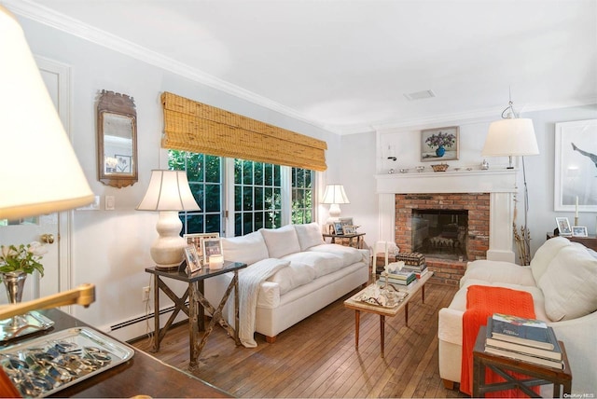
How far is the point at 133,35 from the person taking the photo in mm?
2525

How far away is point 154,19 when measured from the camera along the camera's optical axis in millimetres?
2299

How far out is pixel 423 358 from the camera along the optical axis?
7.98 feet

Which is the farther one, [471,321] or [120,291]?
[120,291]

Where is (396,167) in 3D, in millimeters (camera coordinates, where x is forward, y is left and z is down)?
(5344, -1640, -536)

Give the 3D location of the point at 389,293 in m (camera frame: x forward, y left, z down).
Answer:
(2.66, -0.75, 0.78)

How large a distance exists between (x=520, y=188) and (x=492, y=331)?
3.73 m

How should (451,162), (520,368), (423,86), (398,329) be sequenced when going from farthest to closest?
(451,162), (423,86), (398,329), (520,368)

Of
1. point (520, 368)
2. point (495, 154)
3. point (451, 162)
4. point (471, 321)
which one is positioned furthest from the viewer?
point (451, 162)

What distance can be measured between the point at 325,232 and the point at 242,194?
166cm

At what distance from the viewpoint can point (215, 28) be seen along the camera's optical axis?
2.42 meters

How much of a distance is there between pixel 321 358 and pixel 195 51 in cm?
273

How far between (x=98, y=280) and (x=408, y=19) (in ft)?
9.95

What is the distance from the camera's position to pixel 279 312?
2676 mm

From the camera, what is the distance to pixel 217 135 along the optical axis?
3.38 meters

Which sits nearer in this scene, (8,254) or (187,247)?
(8,254)

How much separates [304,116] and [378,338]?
3.27 m

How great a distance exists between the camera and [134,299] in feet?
9.01

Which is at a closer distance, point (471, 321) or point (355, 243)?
point (471, 321)

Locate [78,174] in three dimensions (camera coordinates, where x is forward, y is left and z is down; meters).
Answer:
(0.42, 0.28, -0.03)

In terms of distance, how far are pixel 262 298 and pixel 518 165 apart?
400 cm

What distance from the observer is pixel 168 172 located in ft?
8.09

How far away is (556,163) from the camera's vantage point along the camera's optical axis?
424 cm
